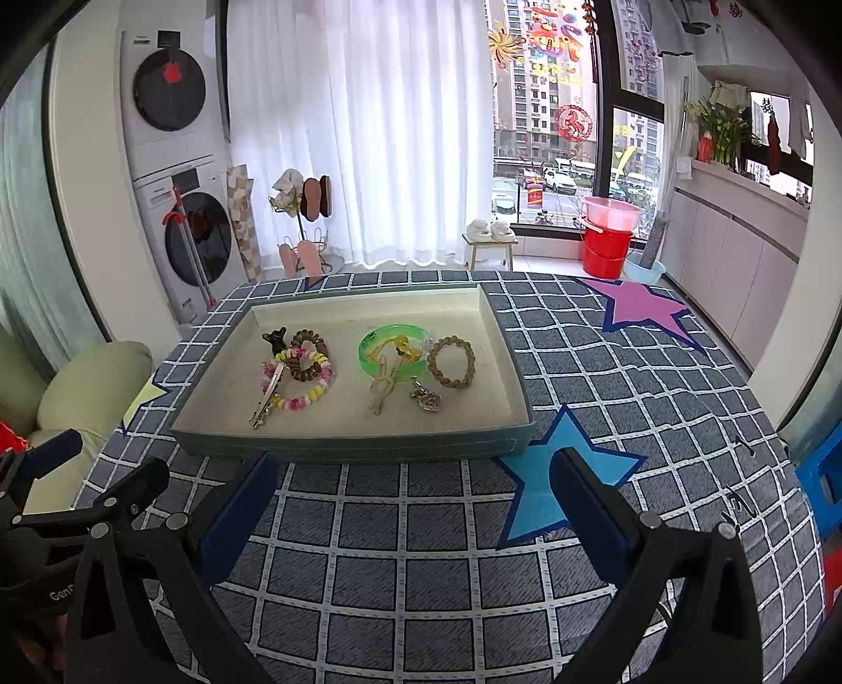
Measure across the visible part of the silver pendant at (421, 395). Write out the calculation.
Physical size ≈ 2.8 cm
Opposite edges: (413, 388), (438, 409)
Size in the image = √((438 − 413)² + (409 − 388)²) = 33 px
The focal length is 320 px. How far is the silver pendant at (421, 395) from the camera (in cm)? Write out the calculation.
Distance = focal length × physical size / size in the image = 320 × 2.8 / 33 = 27.2 cm
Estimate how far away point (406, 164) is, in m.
1.544
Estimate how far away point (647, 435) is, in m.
0.217
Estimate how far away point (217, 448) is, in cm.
22.0
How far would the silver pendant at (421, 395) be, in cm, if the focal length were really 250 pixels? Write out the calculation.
Distance = focal length × physical size / size in the image = 250 × 2.8 / 33 = 21.2 cm
